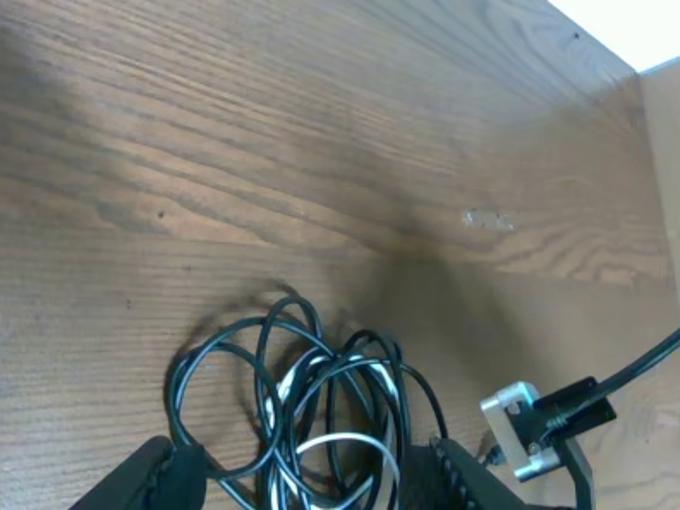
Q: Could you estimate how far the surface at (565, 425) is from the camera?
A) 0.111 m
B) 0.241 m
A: B) 0.241 m
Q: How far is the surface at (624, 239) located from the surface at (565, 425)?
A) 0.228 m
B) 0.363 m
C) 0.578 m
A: C) 0.578 m
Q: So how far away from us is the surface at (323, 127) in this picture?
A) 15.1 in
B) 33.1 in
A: A) 15.1 in
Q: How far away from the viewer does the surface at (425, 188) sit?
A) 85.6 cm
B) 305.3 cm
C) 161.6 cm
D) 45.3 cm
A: D) 45.3 cm
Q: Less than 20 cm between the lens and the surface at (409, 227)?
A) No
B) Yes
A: A) No
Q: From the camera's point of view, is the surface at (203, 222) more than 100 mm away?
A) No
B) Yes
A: B) Yes
